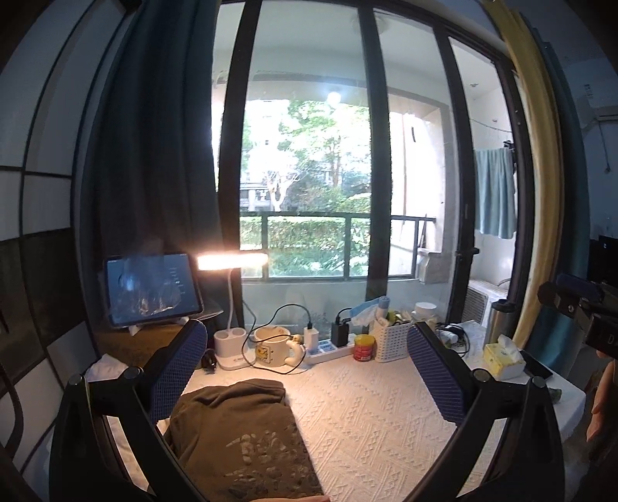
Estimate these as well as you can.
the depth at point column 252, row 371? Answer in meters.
0.523 meters
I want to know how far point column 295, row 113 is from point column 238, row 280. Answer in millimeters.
500 millimeters
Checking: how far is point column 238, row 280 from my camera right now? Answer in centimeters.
61.7 centimeters
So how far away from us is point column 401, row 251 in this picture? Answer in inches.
27.9 inches
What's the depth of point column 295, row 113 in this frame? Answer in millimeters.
593 millimeters
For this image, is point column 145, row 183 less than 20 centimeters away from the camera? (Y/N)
N
